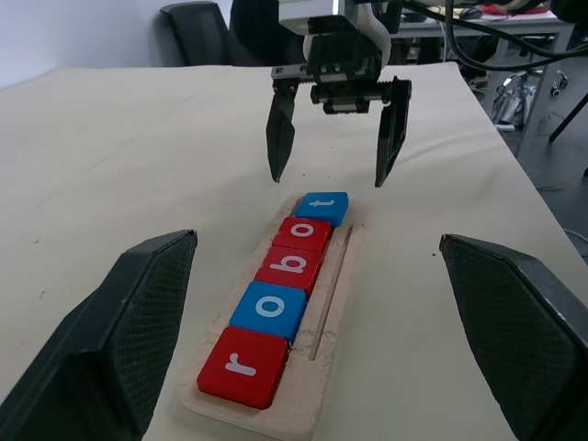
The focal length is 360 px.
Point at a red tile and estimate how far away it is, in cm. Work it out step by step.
Location: (242, 371)
Edges: (210, 355), (280, 376)
Apparent size = sqrt((280 - 210)^2 + (376 - 355)^2) = 73 px
True size ≈ 3.0 cm
Distance from the camera = focal length * true size / apparent size = 360 * 3.0 / 73 = 14.8 cm
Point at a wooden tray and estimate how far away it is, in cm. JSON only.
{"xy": [290, 418], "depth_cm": 12.9}
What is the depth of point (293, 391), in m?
0.137
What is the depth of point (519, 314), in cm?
6.8
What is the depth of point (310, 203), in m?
0.250
